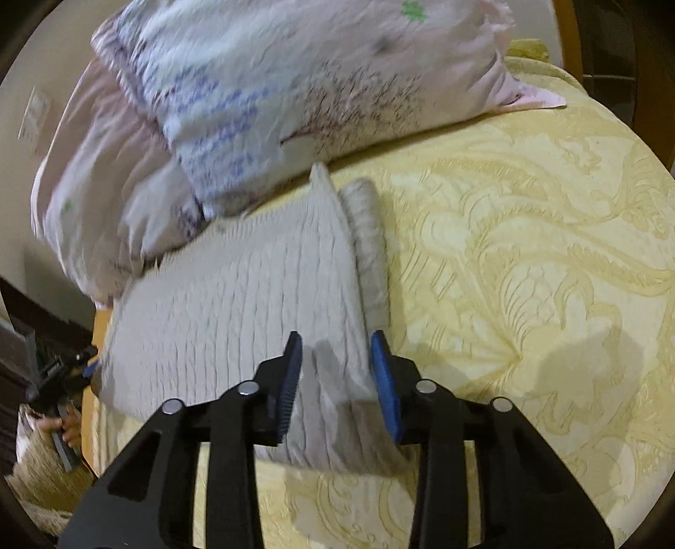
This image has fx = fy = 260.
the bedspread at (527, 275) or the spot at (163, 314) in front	the bedspread at (527, 275)
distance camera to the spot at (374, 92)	7.0in
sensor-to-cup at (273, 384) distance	can't see any cup
